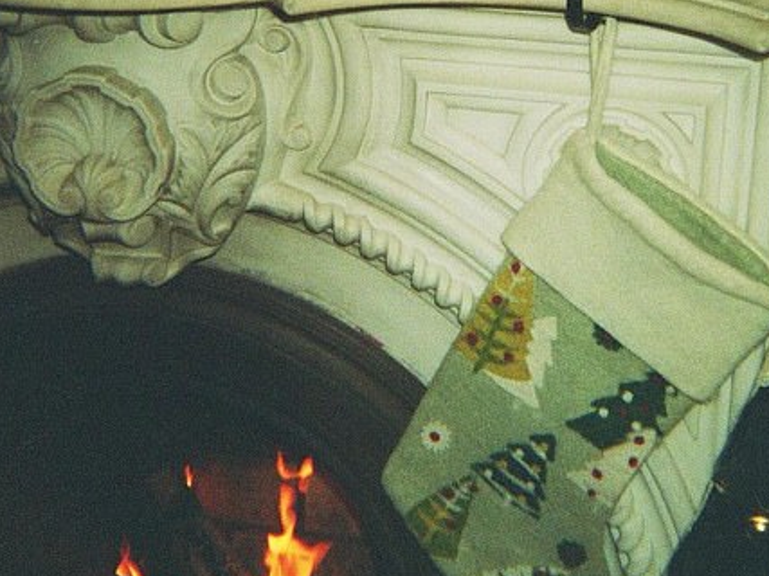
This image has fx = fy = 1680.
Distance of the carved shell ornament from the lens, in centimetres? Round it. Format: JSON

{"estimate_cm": 138}

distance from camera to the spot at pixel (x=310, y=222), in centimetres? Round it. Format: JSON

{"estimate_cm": 146}

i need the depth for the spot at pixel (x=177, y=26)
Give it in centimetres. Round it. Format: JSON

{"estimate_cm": 138}

